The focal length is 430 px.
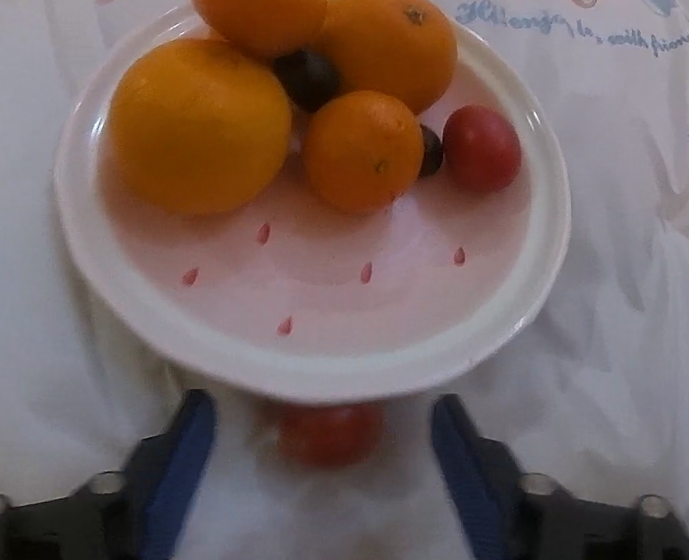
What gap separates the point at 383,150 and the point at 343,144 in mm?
13

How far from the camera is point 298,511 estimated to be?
4.78 inches

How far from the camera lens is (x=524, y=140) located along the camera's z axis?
0.167m

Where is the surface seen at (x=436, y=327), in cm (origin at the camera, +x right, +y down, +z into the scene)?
(2.9, 1.5, 13.3)

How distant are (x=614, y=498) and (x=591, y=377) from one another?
0.051m

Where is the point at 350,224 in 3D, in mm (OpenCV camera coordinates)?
(2, -21, 159)

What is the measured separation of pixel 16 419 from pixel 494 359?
170mm

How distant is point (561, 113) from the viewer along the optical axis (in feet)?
0.610

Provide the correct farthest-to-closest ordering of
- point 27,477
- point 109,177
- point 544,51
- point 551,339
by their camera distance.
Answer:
point 544,51, point 551,339, point 109,177, point 27,477

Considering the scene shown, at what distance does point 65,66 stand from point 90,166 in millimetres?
72

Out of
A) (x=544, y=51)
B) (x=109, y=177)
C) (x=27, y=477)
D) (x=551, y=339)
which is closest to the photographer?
(x=27, y=477)

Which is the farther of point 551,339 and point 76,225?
point 551,339

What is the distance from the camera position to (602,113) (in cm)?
19.3

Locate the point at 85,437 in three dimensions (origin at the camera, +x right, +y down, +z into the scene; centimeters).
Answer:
(-8.2, 5.0, 11.0)

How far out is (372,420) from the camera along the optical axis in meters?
0.120

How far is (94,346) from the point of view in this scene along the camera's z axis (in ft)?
0.392

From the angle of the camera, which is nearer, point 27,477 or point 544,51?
point 27,477

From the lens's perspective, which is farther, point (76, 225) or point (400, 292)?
point (400, 292)

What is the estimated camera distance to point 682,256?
18.0cm

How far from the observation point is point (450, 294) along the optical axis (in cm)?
14.7

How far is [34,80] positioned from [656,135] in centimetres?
33.9

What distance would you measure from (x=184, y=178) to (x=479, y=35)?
17.8 cm

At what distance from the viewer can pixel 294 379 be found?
0.366ft
